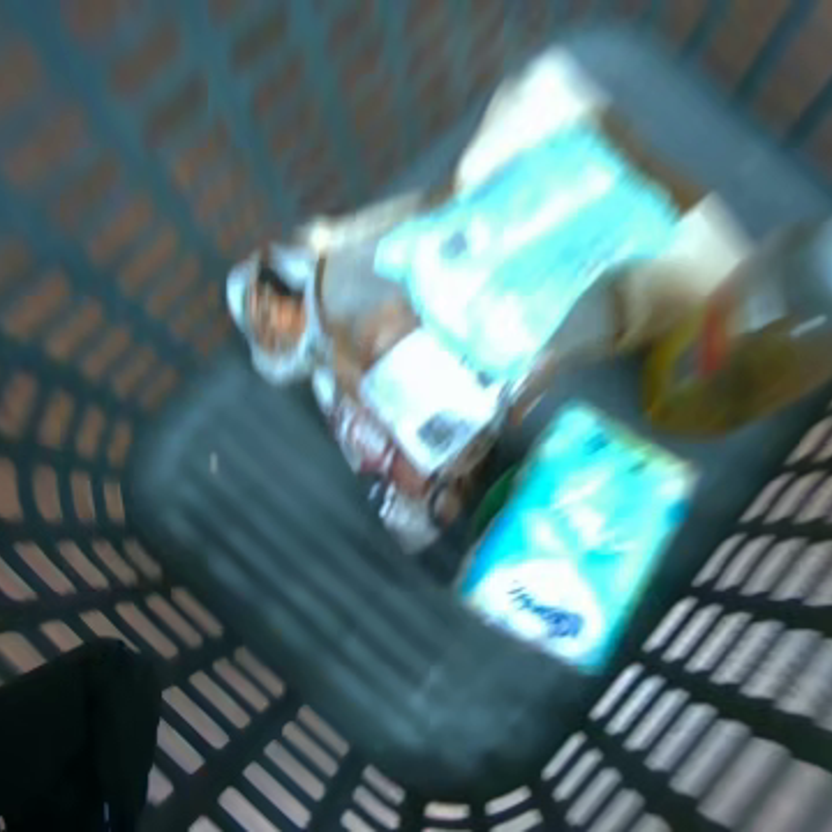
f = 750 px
The fingertips would draw even with the basket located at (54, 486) after a forward move of 16cm.
Centering the tool tip on the basket calls for a sideways translation of 16cm left.
